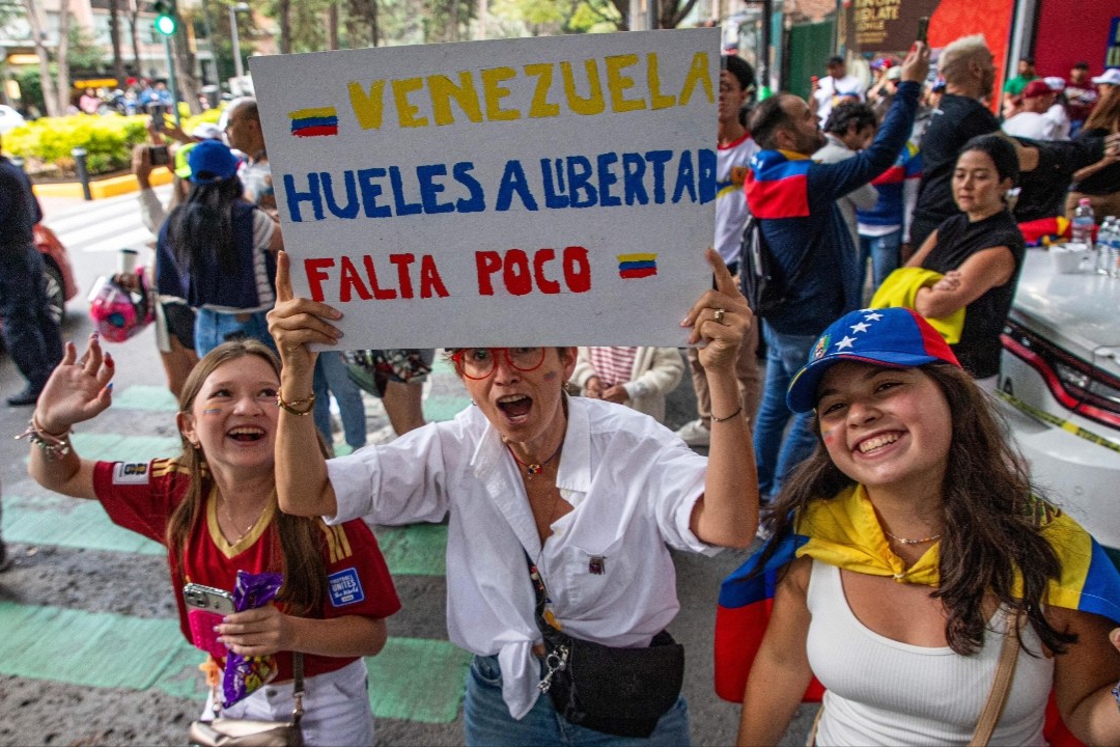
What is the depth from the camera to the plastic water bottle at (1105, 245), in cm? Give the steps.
Edges: (1111, 216), (1101, 274)
True size across the line of sight: about 25.5 cm
Size in pixels = sqrt((1111 - 1101)^2 + (274 - 216)^2) = 59 px
Focal length: about 840 px
Distance from the camera = focal length * true size / size in pixels = 840 * 25.5 / 59 = 363.1 cm
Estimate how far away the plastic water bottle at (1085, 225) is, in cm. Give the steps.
Edges: (1087, 198), (1081, 243)
True size across the line of sight: about 21.4 cm
Size in pixels = sqrt((1087 - 1081)^2 + (243 - 198)^2) = 45 px
Distance from the camera = focal length * true size / size in pixels = 840 * 21.4 / 45 = 399.5 cm
